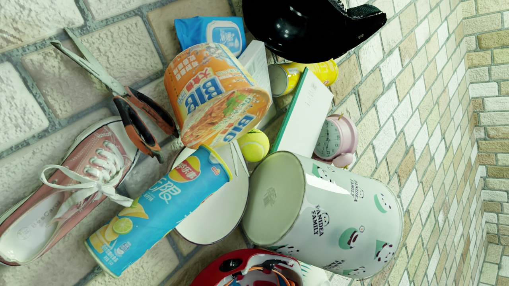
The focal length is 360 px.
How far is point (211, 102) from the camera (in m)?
0.516
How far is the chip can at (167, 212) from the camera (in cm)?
52.1
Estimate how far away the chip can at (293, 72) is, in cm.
83.3
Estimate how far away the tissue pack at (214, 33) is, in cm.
64.6
